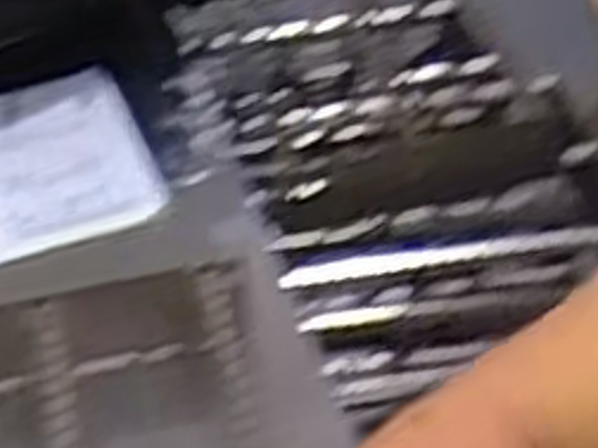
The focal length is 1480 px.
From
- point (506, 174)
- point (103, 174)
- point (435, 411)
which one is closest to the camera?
point (435, 411)

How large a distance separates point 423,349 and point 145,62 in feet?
0.931

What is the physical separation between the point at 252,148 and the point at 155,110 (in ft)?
0.305

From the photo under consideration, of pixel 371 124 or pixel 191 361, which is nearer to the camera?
pixel 191 361

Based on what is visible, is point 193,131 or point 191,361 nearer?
point 191,361

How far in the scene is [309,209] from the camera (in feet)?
3.312

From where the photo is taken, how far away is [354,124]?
114.0 centimetres

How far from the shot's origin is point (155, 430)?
33.70 inches

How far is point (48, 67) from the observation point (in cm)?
99.3

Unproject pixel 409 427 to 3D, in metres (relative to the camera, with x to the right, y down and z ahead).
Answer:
(0.031, 0.057, 0.413)

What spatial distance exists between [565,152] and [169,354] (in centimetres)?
38.1

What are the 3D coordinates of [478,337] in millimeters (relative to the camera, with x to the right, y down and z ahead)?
(128, 82, 1072)

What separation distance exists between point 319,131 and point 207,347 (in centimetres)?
34.9

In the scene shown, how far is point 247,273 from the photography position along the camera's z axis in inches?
31.27

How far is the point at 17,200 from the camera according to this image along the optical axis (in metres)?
0.899

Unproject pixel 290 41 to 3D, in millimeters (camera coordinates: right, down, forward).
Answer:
(-7, -148, 1196)

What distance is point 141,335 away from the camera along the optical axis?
2.623 ft

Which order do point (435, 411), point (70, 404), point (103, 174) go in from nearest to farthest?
point (435, 411) → point (70, 404) → point (103, 174)

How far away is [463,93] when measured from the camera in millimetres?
1144

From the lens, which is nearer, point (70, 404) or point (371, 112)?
point (70, 404)

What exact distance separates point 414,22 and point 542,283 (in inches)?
10.47

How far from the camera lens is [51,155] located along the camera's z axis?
3.090ft

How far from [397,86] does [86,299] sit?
1.454ft
